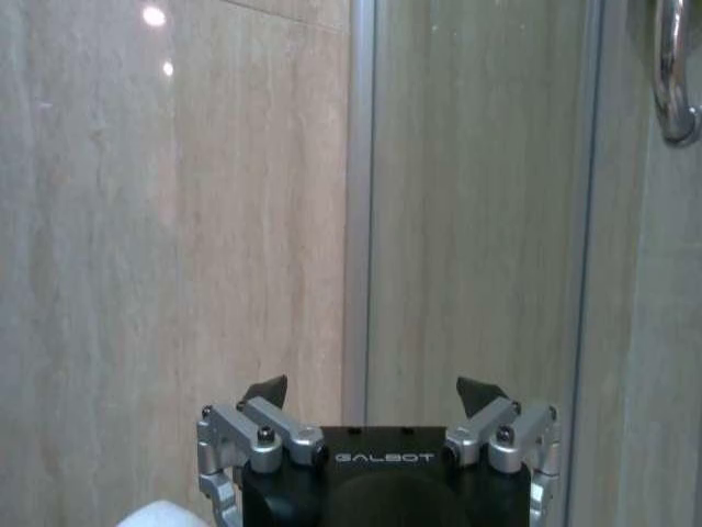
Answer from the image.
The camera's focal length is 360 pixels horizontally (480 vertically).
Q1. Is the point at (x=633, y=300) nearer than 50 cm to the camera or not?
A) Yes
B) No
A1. A)

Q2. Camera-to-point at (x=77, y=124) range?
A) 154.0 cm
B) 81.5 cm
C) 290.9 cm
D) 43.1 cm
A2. D)

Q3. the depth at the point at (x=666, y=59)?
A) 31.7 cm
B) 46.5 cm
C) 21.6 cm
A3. C)

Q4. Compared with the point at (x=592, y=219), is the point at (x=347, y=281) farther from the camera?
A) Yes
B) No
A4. A)

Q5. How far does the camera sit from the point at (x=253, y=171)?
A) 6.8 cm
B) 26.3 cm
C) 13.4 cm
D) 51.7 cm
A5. D)

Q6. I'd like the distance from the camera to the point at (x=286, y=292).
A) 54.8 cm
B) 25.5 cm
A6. A)

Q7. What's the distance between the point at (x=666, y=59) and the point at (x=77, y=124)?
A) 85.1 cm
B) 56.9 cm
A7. B)

